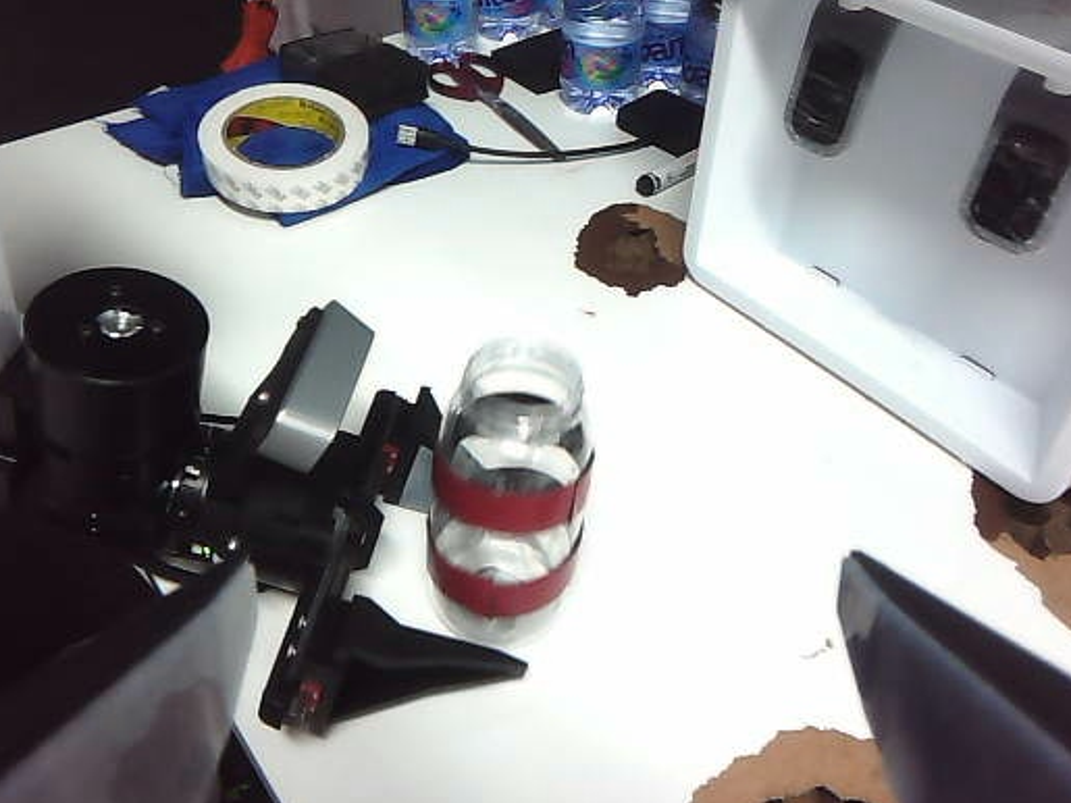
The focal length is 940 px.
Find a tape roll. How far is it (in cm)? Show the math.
Pixel: (258, 186)
Edge pixels: (202, 148), (367, 148)
Apparent span = 367 - 202 = 165 px
Actual span: about 10.8 cm
Distance from the camera = focal length * actual span / apparent span = 940 * 10.8 / 165 = 61.5 cm
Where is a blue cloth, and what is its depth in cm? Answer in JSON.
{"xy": [163, 134], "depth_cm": 72.1}
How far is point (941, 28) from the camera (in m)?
0.402
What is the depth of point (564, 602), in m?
0.440
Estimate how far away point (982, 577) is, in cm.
45.6
